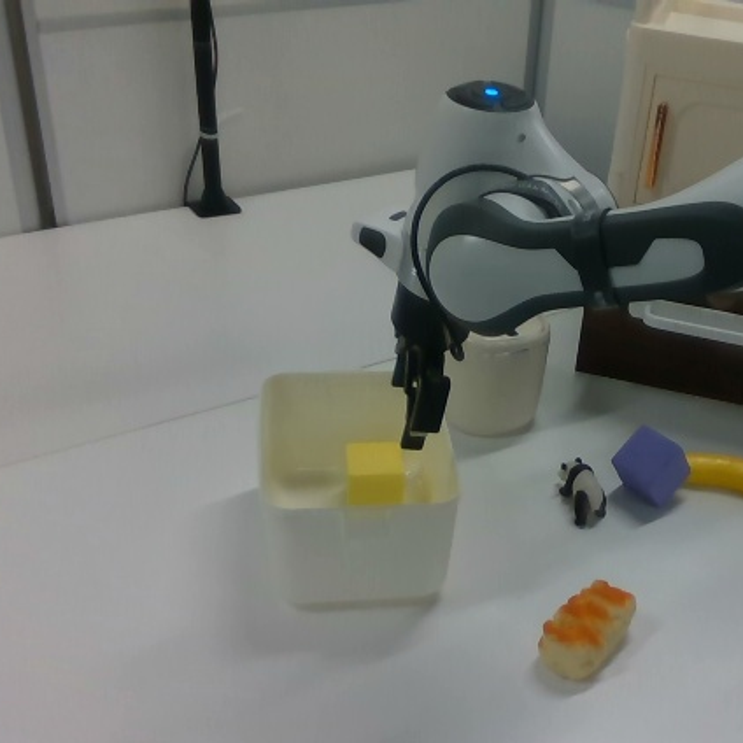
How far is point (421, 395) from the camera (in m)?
0.95
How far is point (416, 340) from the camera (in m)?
0.96
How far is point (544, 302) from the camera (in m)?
0.75
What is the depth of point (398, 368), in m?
1.08
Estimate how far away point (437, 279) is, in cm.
77.9
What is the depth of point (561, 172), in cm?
82.6
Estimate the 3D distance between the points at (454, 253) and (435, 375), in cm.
21.2
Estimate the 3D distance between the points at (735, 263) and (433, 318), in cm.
32.8
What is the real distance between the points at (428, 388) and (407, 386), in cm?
4.3
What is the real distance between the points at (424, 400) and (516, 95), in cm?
27.7
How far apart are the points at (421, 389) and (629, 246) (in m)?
0.30
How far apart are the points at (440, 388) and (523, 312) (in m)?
0.20
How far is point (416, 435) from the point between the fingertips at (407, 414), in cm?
6.1
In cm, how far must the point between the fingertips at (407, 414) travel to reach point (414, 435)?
6.1
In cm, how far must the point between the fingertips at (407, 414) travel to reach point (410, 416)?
7.3
